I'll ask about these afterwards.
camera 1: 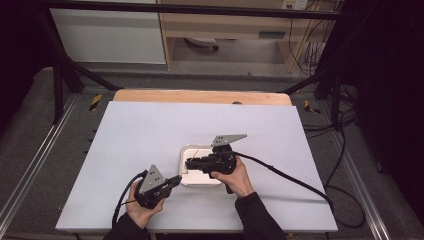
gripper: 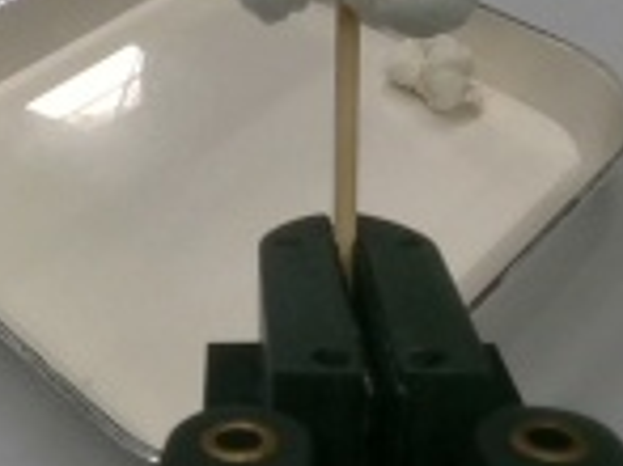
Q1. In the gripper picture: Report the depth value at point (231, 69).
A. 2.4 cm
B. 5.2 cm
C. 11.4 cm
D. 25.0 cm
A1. D. 25.0 cm

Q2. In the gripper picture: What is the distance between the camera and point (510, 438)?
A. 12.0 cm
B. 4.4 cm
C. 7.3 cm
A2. C. 7.3 cm

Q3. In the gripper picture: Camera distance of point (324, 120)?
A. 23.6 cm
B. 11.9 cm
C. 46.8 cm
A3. A. 23.6 cm

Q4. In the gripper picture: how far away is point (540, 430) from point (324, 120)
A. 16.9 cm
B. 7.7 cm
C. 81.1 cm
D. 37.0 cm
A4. A. 16.9 cm

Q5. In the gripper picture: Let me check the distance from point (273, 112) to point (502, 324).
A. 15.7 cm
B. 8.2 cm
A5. B. 8.2 cm

